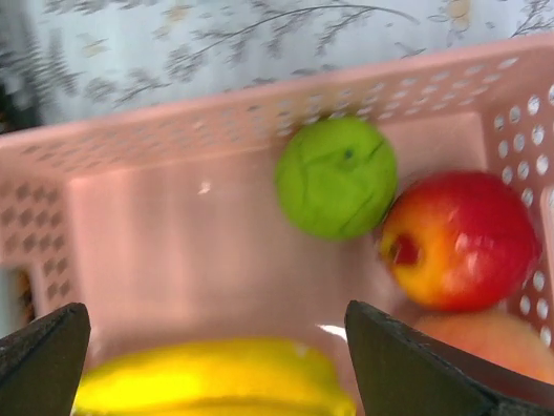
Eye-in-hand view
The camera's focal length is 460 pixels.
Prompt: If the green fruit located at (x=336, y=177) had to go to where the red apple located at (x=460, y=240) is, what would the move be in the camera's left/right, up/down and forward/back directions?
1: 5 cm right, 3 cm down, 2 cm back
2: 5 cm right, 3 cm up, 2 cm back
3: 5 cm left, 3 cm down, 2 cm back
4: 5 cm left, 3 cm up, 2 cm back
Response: 1

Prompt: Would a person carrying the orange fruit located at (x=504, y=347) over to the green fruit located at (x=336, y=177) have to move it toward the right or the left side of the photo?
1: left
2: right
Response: 1

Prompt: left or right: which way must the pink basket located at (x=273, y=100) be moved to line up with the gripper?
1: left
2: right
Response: 1

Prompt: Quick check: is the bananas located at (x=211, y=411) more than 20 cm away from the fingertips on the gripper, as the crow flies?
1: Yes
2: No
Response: 2

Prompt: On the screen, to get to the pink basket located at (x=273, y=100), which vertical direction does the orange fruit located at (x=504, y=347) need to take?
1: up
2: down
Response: 1

